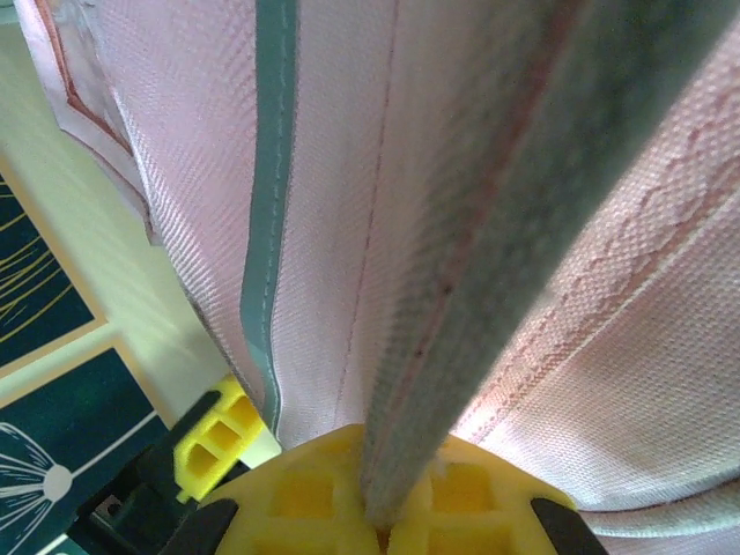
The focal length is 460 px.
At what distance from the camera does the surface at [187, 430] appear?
About 0.17 m.

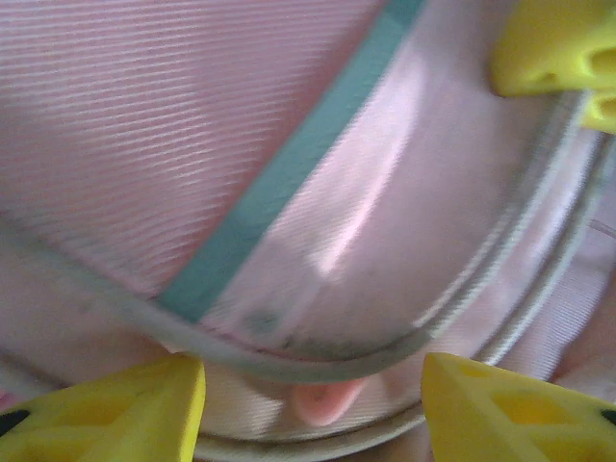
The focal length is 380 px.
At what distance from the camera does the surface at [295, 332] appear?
About 0.09 m.

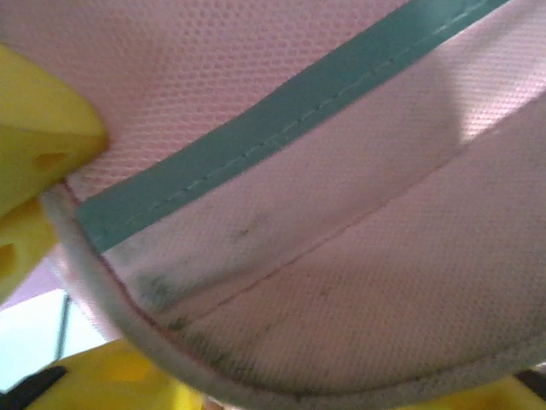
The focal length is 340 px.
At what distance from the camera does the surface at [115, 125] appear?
About 0.07 m.

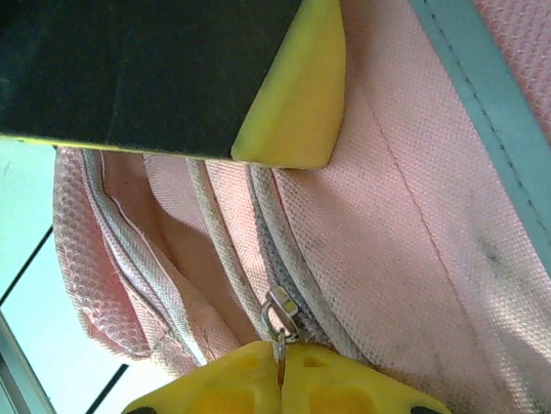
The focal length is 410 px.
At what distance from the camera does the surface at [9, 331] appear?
About 0.24 m.

